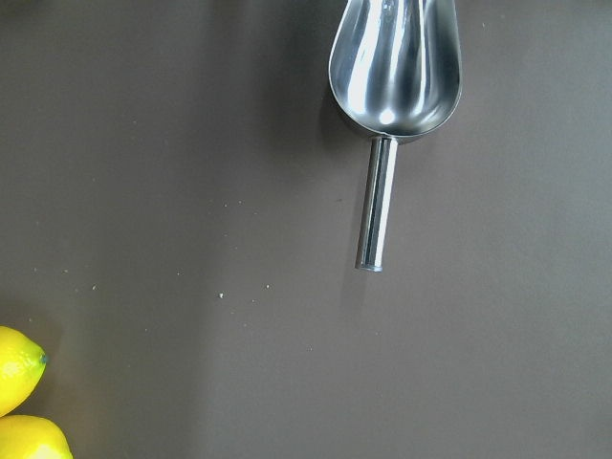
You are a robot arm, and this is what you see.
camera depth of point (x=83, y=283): 34.1 centimetres.
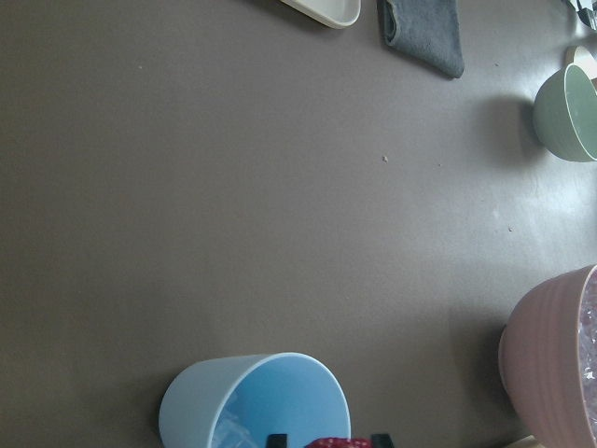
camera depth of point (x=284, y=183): 32.0 centimetres.
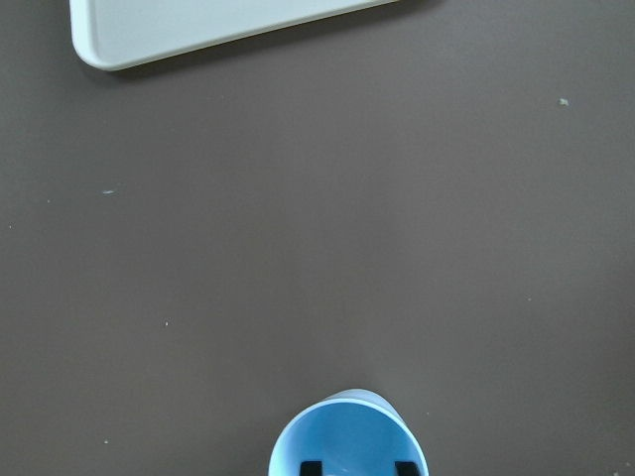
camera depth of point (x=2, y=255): 36.1 centimetres.
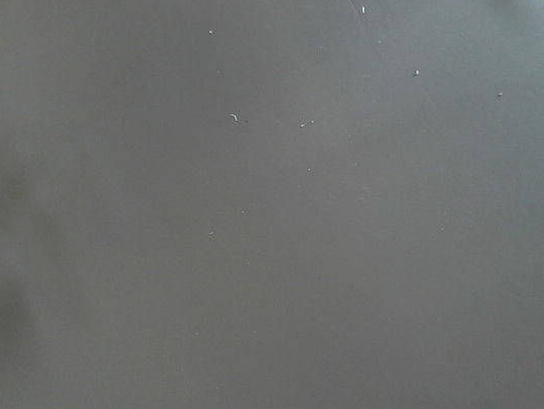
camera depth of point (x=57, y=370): 36.3 centimetres.
